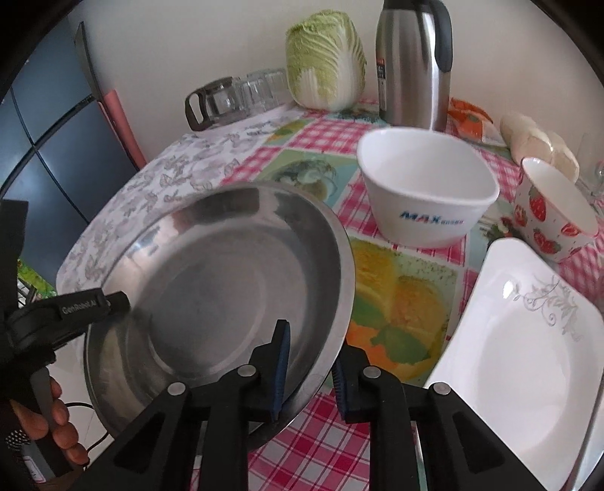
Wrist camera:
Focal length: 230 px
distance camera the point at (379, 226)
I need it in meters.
Around 0.178 m.
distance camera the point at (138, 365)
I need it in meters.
Around 0.134 m.
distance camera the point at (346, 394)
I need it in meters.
Around 0.068 m.
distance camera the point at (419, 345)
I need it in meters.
Around 0.130 m.
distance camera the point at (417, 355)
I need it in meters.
Around 0.127 m.
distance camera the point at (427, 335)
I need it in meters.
Around 0.133 m.
